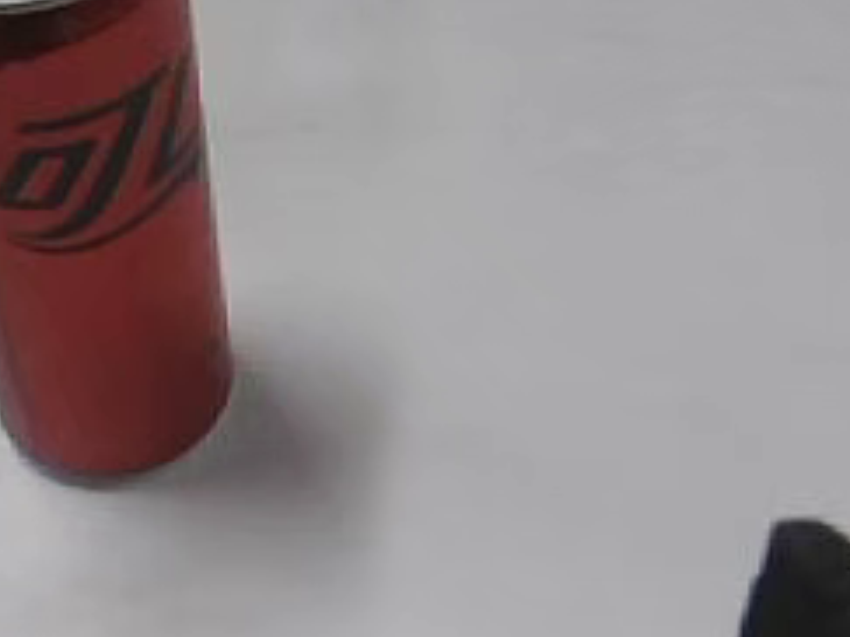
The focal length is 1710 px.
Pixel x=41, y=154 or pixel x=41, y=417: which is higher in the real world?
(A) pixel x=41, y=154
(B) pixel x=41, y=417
A

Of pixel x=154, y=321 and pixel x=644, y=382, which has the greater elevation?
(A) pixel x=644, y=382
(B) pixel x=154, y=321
B

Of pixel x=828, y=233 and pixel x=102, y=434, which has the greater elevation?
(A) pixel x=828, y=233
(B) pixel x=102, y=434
B

